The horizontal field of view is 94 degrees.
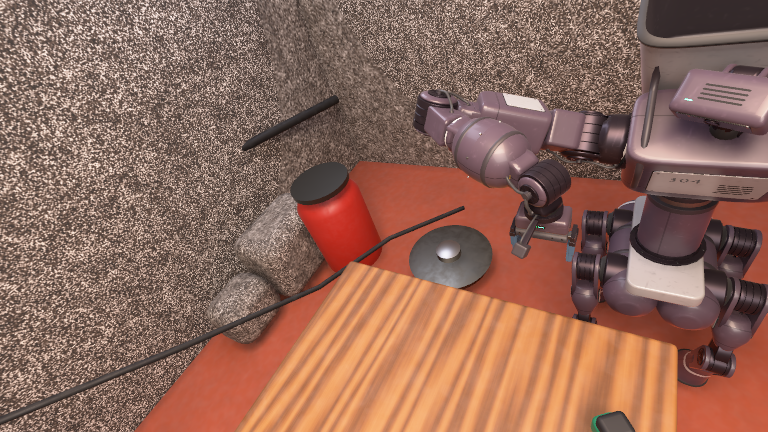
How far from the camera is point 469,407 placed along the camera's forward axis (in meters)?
0.810

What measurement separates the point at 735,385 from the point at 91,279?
2658mm

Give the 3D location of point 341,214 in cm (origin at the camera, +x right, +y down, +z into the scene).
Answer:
(-23.0, -0.8, 196.3)

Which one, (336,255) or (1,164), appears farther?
(336,255)

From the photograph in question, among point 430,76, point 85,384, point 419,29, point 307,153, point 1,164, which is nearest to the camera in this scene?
point 85,384

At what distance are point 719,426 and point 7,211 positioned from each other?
271.4cm

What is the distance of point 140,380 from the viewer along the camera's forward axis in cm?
188.8

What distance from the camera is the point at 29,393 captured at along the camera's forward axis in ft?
4.968

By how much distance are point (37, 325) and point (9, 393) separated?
27.4 cm

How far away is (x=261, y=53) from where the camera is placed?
222.3cm

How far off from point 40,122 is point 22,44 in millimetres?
282

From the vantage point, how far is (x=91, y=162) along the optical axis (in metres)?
1.582

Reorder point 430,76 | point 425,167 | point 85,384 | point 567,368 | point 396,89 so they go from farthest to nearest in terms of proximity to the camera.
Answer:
point 425,167, point 396,89, point 430,76, point 85,384, point 567,368

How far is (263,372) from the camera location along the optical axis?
6.346 feet

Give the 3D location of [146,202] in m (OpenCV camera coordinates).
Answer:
(-1.175, -0.067, 1.792)

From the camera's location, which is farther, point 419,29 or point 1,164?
point 419,29

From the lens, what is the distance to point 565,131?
85.0 cm

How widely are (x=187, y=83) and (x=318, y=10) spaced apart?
3.298 feet

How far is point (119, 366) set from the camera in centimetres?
179.3

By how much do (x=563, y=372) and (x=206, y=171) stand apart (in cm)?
195.0

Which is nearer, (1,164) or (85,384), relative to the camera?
(85,384)

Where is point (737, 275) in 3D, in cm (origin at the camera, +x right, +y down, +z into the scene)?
(116.9, 19.7, 119.8)

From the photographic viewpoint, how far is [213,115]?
2.020m
